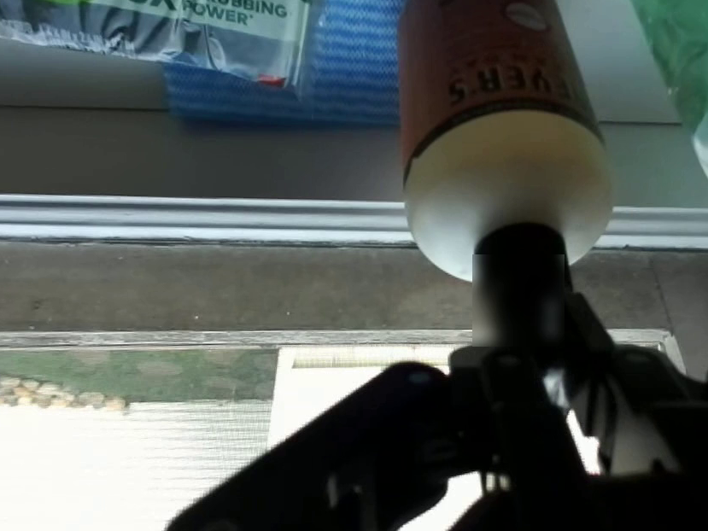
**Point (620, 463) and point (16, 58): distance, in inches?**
approx 11.6 inches

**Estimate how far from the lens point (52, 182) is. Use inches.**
11.6 inches.

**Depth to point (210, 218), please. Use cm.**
The depth is 29.2 centimetres.

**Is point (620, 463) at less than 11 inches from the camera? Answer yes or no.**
Yes.

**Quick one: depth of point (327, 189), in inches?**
Its depth is about 11.4 inches.

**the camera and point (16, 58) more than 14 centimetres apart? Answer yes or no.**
Yes.

